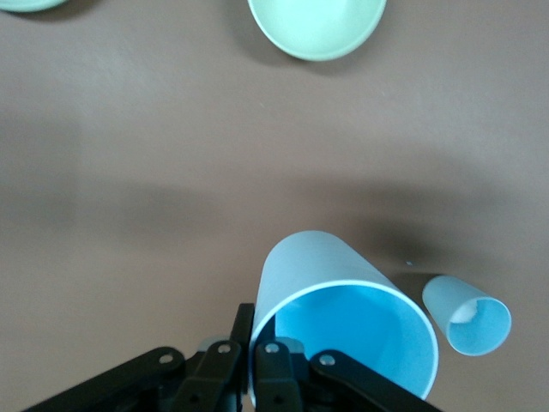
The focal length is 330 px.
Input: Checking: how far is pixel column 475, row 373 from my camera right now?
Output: Somewhere near 49.9 cm.
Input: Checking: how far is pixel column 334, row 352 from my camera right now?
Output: Somewhere near 11.4 cm.
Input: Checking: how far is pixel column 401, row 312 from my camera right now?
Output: Somewhere near 15.8 cm.
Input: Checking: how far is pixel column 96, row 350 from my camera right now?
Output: Somewhere near 45.3 cm.
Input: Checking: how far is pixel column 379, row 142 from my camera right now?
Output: Somewhere near 40.5 cm.
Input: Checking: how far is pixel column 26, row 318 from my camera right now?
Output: Somewhere near 43.6 cm.
